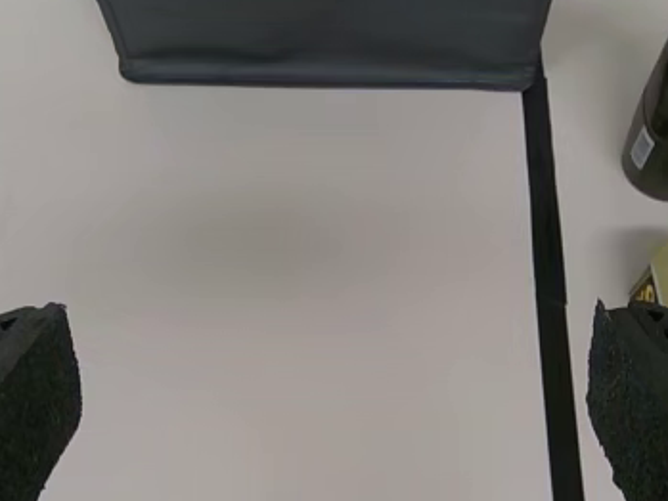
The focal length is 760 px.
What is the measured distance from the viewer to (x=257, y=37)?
0.514 meters

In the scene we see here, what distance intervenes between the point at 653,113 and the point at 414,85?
0.554 ft

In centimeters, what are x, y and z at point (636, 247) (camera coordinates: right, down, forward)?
(19.7, -0.2, 47.8)

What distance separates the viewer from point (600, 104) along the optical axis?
0.530 m

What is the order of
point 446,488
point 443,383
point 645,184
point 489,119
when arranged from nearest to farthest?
point 446,488, point 443,383, point 645,184, point 489,119

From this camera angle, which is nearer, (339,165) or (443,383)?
(443,383)

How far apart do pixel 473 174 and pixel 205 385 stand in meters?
0.223

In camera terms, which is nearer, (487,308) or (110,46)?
(487,308)

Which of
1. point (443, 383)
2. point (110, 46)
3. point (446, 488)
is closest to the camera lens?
point (446, 488)

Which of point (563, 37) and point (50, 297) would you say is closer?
point (50, 297)

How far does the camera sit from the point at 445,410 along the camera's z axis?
43.7cm

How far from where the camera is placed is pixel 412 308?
1.532 feet

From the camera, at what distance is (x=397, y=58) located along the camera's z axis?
0.523 m

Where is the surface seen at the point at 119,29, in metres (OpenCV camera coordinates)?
(-0.142, -0.147, 0.517)

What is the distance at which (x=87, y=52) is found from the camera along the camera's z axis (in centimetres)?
57.1

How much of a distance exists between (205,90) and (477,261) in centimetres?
23.1

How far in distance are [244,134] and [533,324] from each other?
23.6 centimetres

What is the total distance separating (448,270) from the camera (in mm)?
477

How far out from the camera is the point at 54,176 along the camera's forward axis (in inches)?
20.61

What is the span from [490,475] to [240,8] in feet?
1.074

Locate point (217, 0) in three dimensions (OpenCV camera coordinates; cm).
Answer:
(-7.3, -15.8, 48.7)

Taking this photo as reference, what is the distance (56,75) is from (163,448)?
29.1 centimetres

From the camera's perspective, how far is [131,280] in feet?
1.594
